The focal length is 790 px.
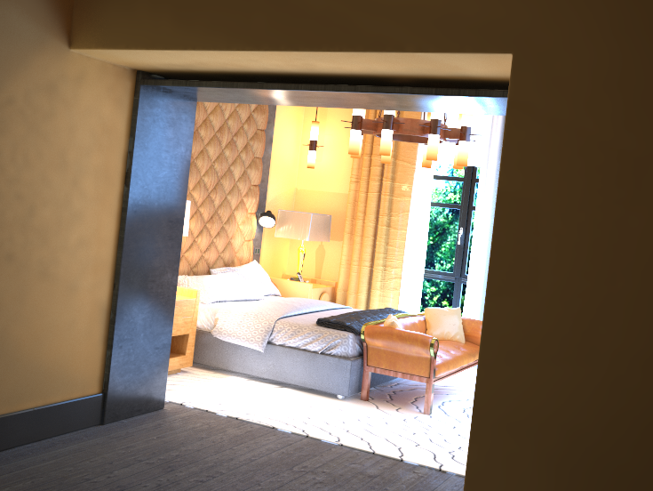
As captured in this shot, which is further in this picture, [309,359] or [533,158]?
[309,359]

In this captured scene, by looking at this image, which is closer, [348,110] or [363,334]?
[363,334]

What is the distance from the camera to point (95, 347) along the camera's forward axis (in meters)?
4.84

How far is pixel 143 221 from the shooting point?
5.03 meters

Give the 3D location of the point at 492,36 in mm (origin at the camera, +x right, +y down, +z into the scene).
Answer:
(700, -878, 3282)

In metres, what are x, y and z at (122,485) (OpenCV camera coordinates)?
(-1.02, 1.19, 3.98)

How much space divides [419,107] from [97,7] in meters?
1.86

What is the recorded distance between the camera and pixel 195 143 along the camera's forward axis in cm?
727

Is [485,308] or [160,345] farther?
[160,345]

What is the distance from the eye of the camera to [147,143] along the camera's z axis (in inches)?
196

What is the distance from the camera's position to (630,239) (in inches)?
119

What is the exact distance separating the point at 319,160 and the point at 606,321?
625 centimetres

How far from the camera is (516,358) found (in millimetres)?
3225

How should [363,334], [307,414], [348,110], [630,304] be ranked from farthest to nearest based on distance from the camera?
[348,110], [363,334], [307,414], [630,304]

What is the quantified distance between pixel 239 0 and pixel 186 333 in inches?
131

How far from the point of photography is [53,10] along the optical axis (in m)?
4.23

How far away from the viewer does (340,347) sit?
6202mm

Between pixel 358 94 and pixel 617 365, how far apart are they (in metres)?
1.99

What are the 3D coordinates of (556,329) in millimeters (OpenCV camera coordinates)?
(923, 336, 3151)

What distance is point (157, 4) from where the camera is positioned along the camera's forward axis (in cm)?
409

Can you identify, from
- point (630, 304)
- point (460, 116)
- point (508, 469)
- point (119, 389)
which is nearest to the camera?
point (630, 304)

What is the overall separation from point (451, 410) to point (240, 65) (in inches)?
132

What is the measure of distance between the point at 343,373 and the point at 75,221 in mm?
2517
